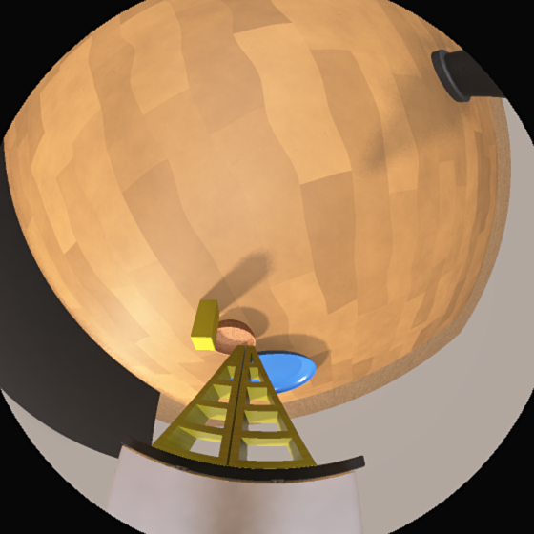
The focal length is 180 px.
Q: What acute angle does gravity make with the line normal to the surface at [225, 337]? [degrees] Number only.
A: 0
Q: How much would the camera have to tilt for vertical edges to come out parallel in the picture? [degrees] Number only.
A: 59
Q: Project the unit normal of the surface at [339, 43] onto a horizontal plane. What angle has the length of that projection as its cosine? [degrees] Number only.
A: 90
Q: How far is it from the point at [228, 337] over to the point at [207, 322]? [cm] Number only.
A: 8
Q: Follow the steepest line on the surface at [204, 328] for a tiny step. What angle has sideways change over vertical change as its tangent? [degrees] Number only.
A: 0
